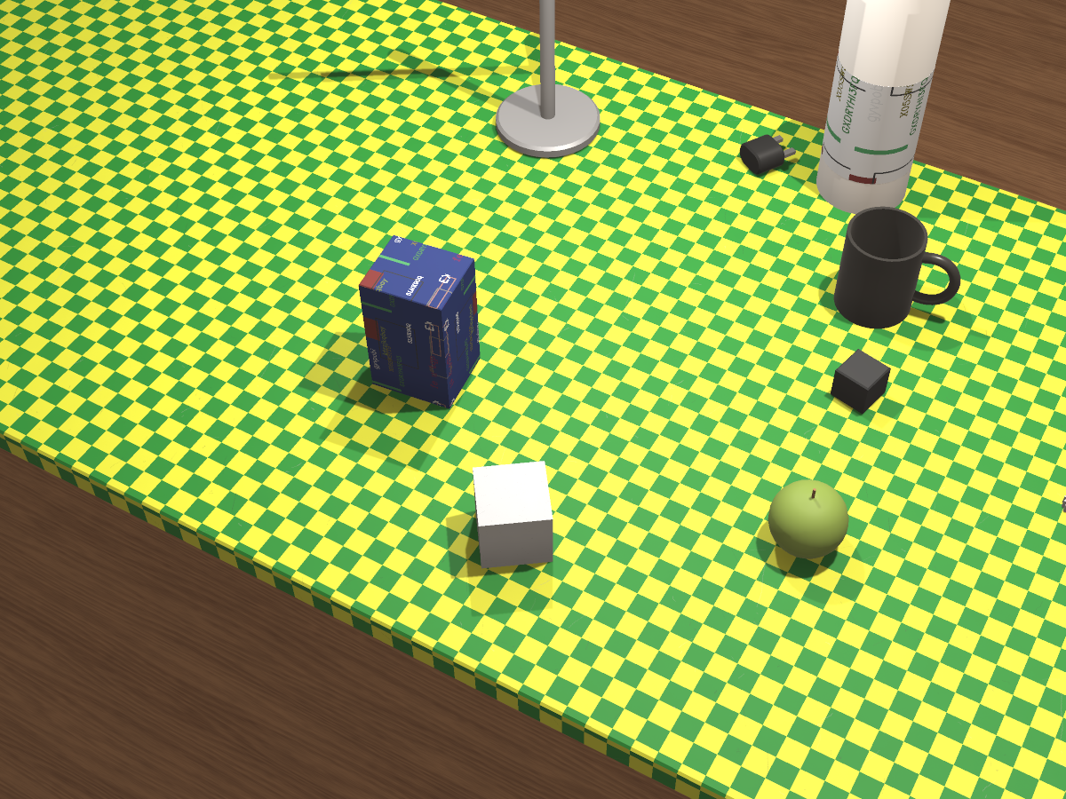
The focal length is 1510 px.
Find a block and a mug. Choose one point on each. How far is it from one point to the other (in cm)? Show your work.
Block: pixel (860, 381), depth ≈ 128.9 cm
Mug: pixel (883, 280), depth ≈ 132.9 cm
Difference in the image plane ≈ 9.3 cm
Depth difference = 132.9 − 128.9 = 4.0 cm
Distance = √(difference in the image plane² + depth difference²) = √(9.3² + 4.0²) = 10.1 cm
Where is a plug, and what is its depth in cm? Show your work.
Pixel: (764, 154)
Edge pixels: (742, 162), (781, 146)
Size in pixels = √((781 − 742)² + (162 − 146)²) = 42 px
True size ≈ 4.1 cm
Distance from the camera = focal length × true size ÷ size in pixels = 1510 × 4.1 ÷ 42 = 147.4 cm
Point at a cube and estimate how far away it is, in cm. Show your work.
Pixel: (513, 514)
Edge pixels: (509, 465), (518, 564)
Size in pixels = √((518 − 509)² + (564 − 465)²) = 99 px
True size ≈ 7.9 cm
Distance from the camera = focal length × true size ÷ size in pixels = 1510 × 7.9 ÷ 99 = 120.5 cm
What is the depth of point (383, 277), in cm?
124.8
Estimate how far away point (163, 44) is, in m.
1.664
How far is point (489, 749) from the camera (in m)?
1.895
